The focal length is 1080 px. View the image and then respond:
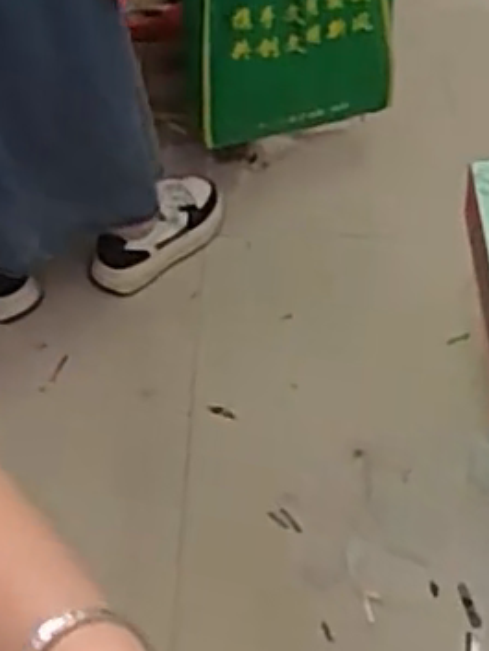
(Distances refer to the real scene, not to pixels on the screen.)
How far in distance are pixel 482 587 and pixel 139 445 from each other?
18.49 inches

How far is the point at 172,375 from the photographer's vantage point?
148.5 cm

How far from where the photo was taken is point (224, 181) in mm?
1728

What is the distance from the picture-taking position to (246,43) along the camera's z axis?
1.442 meters

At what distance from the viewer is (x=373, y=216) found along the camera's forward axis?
1617mm

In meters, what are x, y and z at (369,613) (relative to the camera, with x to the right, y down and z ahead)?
(0.136, 0.313, 1.237)

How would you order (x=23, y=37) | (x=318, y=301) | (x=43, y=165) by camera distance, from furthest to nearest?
(x=318, y=301), (x=43, y=165), (x=23, y=37)

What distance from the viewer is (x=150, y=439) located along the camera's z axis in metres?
1.450

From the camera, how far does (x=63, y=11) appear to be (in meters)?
1.060

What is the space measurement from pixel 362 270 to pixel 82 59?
594 millimetres

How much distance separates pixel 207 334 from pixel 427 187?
429 millimetres

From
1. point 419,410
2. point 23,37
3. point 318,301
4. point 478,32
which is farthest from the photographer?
point 478,32

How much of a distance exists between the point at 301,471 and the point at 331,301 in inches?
10.99

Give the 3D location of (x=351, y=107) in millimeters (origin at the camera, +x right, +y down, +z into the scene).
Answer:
(156, -318, 1565)

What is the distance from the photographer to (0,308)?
5.216 feet

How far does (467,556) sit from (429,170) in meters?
0.659

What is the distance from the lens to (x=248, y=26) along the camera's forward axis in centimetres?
142.3

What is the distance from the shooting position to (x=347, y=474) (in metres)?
1.346

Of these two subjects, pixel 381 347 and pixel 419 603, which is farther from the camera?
pixel 381 347

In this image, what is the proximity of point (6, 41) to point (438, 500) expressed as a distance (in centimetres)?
72.0

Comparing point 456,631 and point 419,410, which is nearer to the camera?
point 456,631

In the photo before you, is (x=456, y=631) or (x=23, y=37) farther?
(x=456, y=631)

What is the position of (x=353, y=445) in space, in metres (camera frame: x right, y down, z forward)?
(0.133, 0.146, 1.370)
